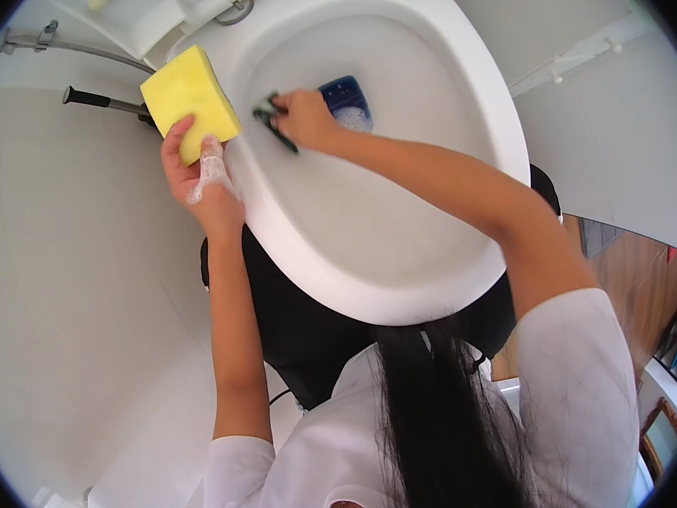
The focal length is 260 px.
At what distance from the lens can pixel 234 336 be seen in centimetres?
27.3

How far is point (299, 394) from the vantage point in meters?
0.42

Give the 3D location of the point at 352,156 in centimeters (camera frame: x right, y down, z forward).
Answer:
(1.4, -9.9, 25.1)

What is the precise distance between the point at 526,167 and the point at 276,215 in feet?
0.97

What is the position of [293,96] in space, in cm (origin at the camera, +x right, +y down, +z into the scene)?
(-5.3, -19.1, 27.0)

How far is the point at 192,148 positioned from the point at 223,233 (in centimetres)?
9.4

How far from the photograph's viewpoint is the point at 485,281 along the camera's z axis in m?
0.28

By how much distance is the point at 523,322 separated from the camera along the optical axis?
5.44 inches

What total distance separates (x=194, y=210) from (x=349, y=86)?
1.165 ft

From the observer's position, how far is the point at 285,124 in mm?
281

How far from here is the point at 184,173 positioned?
209 mm

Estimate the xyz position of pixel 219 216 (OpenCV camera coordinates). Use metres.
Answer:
(-0.115, -0.036, 0.230)

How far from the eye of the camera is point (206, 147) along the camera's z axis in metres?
0.20

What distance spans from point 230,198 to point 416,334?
252mm

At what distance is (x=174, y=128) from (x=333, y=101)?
319 mm

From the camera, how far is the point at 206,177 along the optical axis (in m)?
0.20

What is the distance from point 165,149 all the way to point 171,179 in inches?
1.18

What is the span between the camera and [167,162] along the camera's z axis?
0.19m
